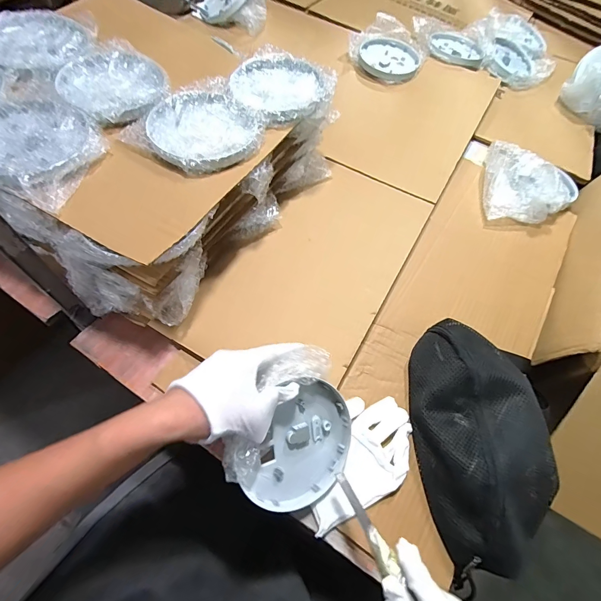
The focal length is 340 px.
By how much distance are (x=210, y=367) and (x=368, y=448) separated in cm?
22.0

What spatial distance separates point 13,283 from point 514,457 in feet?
2.14

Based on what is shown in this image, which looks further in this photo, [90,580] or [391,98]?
[391,98]

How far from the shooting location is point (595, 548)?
826 millimetres

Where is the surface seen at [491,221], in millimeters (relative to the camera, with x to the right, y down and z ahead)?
(337, -139, 606)

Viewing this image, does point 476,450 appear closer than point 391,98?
Yes

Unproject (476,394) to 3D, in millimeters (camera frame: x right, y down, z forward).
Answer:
(205, 110, 401)

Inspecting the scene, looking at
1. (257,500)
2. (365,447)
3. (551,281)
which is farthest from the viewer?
(551,281)

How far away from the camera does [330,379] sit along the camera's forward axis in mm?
431

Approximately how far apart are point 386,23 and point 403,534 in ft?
3.12

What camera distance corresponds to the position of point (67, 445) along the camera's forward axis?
0.919 feet

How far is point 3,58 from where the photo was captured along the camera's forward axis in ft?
1.46

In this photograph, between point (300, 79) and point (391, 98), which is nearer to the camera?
point (300, 79)

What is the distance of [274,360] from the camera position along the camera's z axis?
35.3cm

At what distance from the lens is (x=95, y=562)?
37.2 centimetres

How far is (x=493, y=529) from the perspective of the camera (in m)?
0.34

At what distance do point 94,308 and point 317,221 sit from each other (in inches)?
13.27

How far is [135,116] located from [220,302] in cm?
25.9

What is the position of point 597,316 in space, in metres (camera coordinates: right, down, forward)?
(0.407, 0.022, 0.471)

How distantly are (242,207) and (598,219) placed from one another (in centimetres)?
59.4

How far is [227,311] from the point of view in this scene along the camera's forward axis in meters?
0.46

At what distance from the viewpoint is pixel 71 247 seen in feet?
1.19

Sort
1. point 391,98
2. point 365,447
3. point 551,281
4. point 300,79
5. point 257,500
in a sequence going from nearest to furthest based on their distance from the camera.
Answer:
point 257,500, point 365,447, point 300,79, point 551,281, point 391,98
